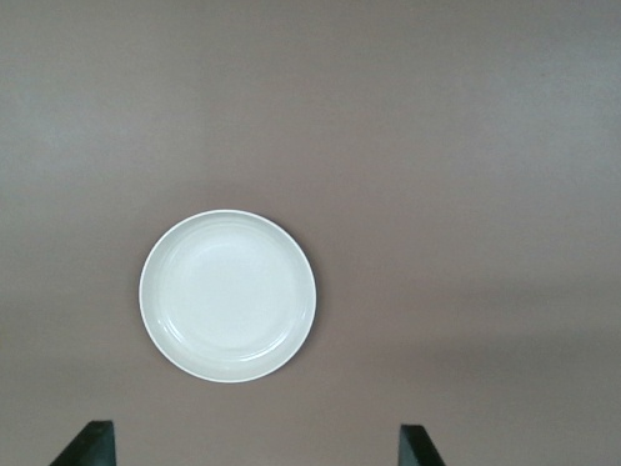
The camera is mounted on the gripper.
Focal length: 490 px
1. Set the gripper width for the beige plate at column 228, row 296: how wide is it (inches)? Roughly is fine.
8in
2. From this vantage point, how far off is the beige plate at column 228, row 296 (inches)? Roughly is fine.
22in
